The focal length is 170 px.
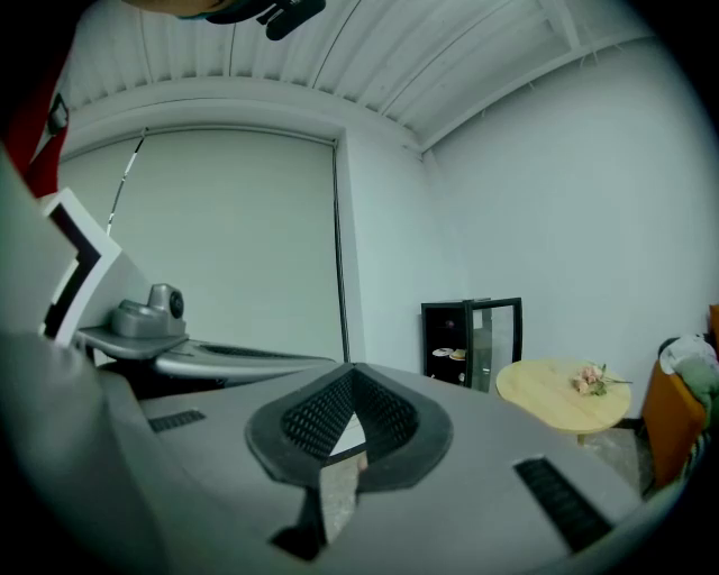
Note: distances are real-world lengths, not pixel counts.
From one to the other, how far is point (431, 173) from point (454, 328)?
1.630 m

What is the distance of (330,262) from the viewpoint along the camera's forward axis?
4.258 ft

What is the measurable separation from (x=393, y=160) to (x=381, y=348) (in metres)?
1.679

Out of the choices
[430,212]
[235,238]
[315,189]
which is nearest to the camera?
[235,238]

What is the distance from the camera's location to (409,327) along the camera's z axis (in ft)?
4.188

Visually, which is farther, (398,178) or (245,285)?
(398,178)

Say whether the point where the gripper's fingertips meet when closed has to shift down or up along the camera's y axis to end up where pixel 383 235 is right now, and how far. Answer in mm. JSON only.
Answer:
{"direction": "up", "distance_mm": 403}

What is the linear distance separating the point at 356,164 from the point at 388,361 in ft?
4.979

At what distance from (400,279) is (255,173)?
138.9cm

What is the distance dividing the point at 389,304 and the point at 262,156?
1544mm

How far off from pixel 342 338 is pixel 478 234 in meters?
1.467

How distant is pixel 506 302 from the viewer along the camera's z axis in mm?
803

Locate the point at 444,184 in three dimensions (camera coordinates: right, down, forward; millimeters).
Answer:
(890, -1017, 1527)

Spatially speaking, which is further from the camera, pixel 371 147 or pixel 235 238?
pixel 371 147

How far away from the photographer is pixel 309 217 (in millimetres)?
1241

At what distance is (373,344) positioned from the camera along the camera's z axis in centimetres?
110.1

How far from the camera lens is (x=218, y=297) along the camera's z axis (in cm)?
91.5

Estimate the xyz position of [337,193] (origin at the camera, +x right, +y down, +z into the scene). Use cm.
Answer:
(-17.6, -72.7, 130.1)

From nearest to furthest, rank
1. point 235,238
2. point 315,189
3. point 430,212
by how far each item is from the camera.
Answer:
point 235,238, point 315,189, point 430,212

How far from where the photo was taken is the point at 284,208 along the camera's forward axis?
1.155 meters

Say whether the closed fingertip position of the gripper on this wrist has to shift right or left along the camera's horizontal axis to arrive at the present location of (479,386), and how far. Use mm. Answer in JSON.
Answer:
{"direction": "right", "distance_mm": 747}

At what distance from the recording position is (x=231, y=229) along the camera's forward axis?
97.4 cm

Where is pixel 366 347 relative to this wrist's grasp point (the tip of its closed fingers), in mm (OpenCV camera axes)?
(58, 378, 968)

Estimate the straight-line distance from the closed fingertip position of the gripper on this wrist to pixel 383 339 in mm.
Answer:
1112

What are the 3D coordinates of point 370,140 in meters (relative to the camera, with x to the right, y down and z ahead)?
(0.103, -1.304, 1.304)

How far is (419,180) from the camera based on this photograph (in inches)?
62.10

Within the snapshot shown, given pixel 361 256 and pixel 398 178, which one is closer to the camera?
pixel 361 256
